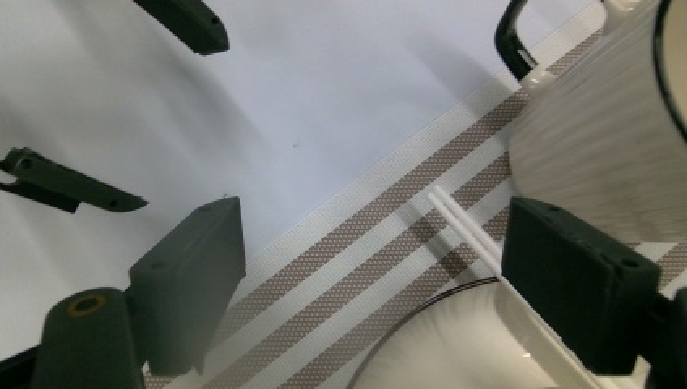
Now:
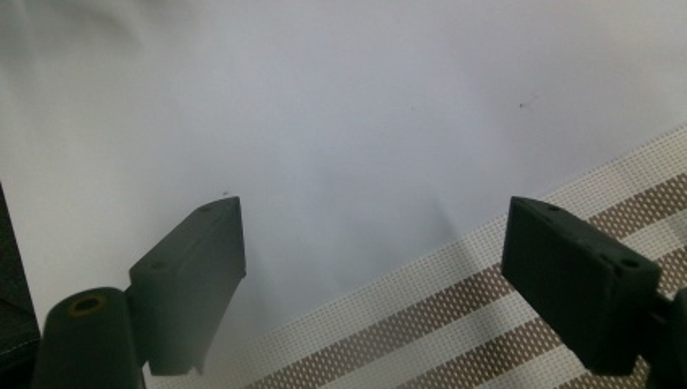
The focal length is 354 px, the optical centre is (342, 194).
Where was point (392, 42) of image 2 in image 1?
[197, 111]
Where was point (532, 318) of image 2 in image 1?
[316, 298]
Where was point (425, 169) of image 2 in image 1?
hidden
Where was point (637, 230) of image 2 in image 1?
[380, 222]
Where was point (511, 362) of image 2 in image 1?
[305, 331]
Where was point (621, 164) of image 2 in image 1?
[366, 177]
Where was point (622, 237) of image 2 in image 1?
[371, 229]
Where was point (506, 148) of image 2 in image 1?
[287, 179]
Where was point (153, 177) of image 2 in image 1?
[20, 249]
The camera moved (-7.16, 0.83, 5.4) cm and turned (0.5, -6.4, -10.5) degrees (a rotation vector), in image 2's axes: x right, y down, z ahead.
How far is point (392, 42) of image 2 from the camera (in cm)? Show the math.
In image 1: (197, 111)
Lens distortion: small
Corrected for the turn = (197, 111) rotated by (-0.5, 6.4, 10.5) degrees = (258, 97)
Shift in x = 258 - 392 = -134 px
Pixels from centre = 258 - 342 = -84 px
Depth = (focal length × move right - pixels from centre × move ahead) / shift = (354 × (-7.16) - (-84) × 5.4) / (-134) = (-2534.64 - (-453.6)) / (-134) = -2081.04 / (-134) = 15.5 cm
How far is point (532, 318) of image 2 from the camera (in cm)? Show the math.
In image 1: (316, 298)
Lens distortion: small
Corrected for the turn = (316, 298) rotated by (-0.5, 6.4, 10.5) degrees = (337, 298)
Shift in x = 337 - 532 = -195 px
Pixels from centre = 337 - 342 = -5 px
Depth = (focal length × move right - pixels from centre × move ahead) / shift = (354 × (-7.16) - (-5) × 5.4) / (-195) = (-2534.64 - (-27)) / (-195) = -2507.64 / (-195) = 12.9 cm
